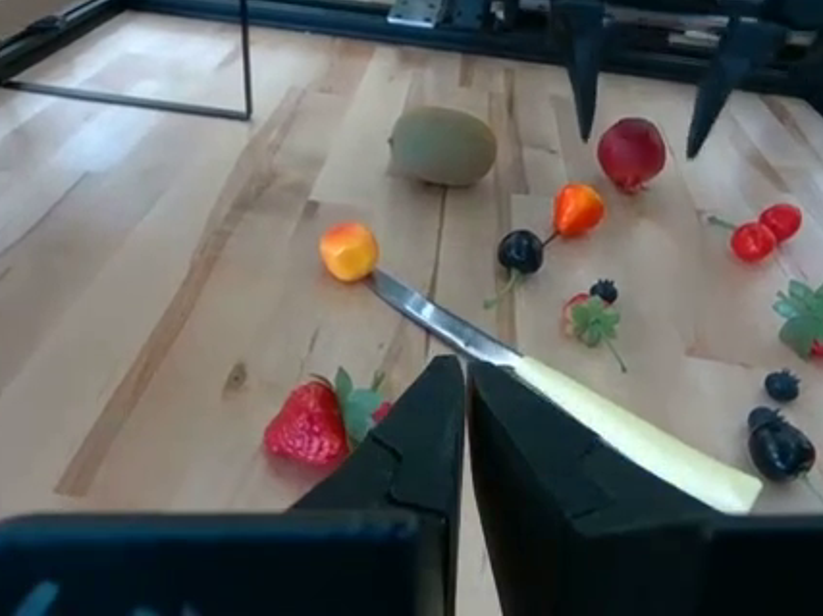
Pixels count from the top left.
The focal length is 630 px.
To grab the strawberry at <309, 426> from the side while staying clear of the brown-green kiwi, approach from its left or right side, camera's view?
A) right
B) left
B) left
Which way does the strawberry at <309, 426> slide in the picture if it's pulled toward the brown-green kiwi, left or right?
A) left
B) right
B) right
